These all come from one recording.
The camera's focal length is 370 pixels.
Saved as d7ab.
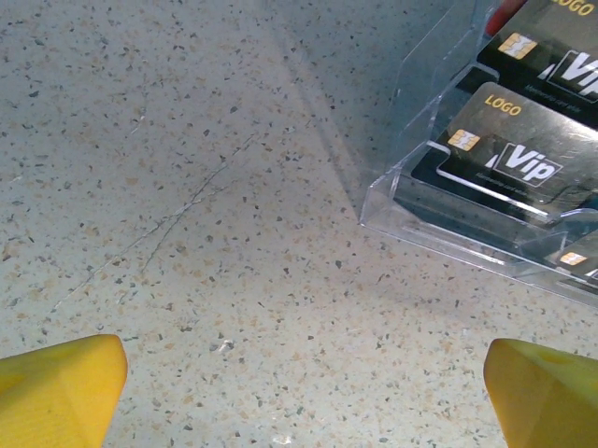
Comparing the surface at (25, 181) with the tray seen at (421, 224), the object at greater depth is the tray seen at (421, 224).
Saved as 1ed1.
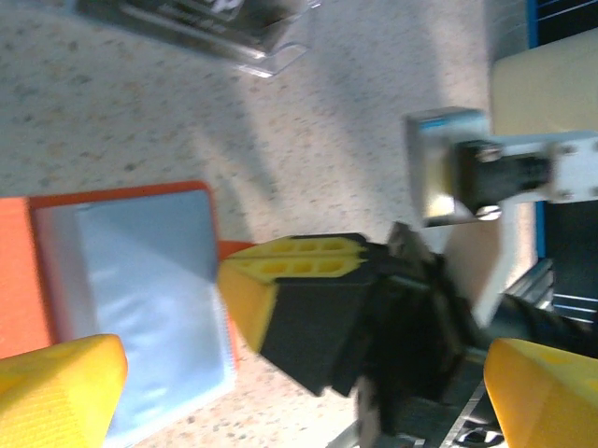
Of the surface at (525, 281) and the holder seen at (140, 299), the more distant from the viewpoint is the surface at (525, 281).
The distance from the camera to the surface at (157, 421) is 6 inches.
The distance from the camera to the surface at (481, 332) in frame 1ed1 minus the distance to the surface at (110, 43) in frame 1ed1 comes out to -1 inch.
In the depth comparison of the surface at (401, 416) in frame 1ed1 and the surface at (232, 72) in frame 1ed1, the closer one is the surface at (401, 416) in frame 1ed1.
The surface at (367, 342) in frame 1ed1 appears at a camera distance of 6 inches.
